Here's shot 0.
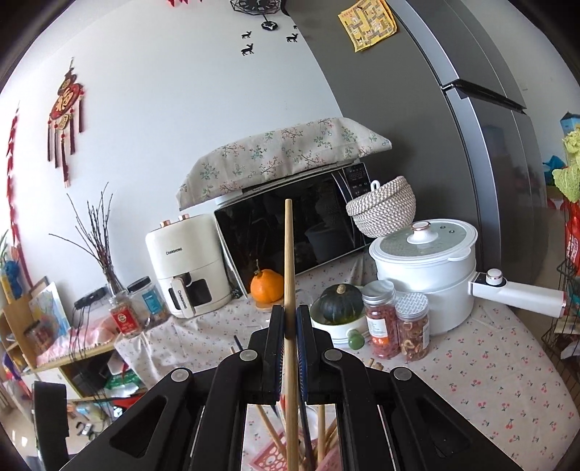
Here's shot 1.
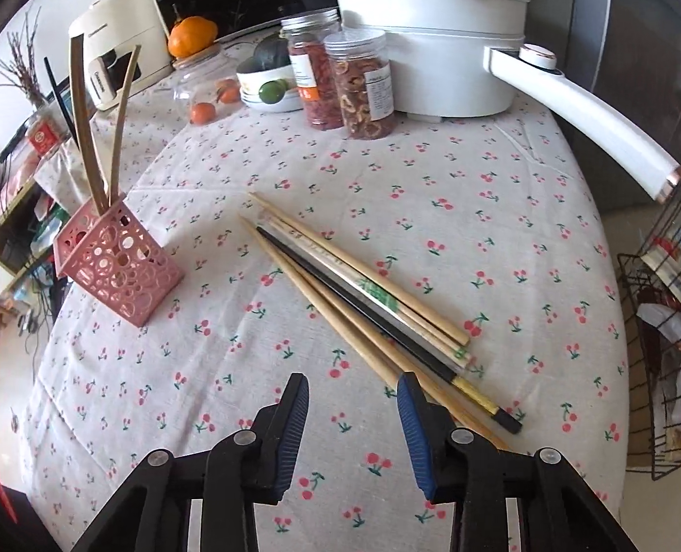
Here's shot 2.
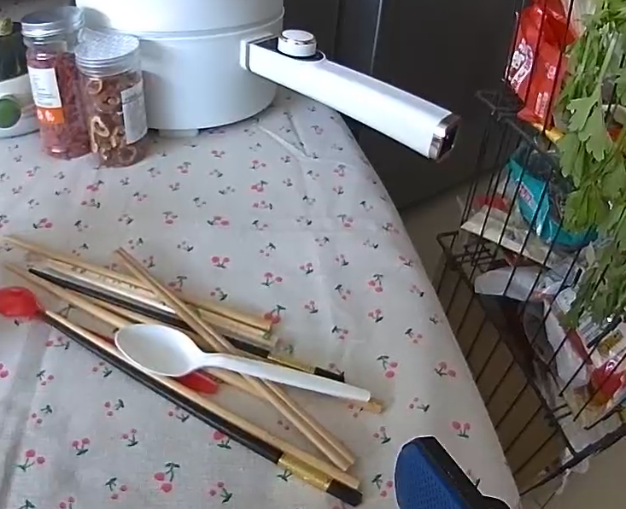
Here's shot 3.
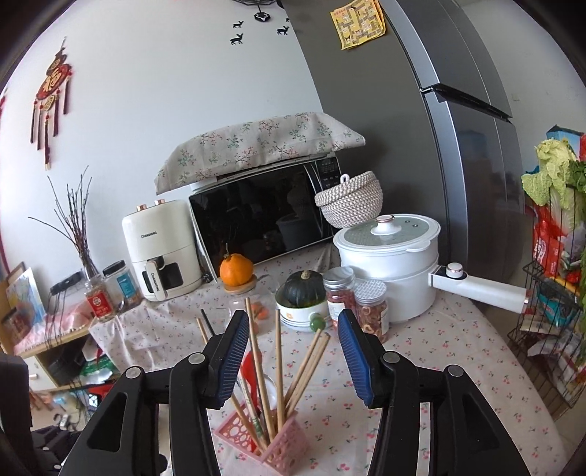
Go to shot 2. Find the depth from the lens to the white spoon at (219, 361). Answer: 12 in
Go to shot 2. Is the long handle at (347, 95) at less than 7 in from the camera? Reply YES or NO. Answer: NO
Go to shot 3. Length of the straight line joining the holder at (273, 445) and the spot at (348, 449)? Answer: 5 in
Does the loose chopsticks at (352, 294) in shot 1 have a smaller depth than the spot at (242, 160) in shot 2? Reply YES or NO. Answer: YES
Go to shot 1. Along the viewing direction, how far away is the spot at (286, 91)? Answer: 12 in
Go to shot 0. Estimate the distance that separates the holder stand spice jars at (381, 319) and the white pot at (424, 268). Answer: 4 in
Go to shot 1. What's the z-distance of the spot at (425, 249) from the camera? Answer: 8 in
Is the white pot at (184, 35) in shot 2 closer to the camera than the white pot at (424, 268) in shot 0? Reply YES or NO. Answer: NO
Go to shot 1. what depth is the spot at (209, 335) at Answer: 8 in
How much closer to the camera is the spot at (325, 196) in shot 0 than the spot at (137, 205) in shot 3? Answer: 6 in
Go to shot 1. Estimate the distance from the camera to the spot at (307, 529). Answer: 5 in
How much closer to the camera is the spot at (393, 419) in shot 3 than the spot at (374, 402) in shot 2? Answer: 11 in
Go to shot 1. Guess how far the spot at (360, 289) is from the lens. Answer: 8 in
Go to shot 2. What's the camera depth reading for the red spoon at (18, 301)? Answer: 13 in
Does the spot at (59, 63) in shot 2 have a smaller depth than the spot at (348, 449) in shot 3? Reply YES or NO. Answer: NO
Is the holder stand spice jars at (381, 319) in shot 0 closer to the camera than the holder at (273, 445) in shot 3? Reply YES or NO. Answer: NO
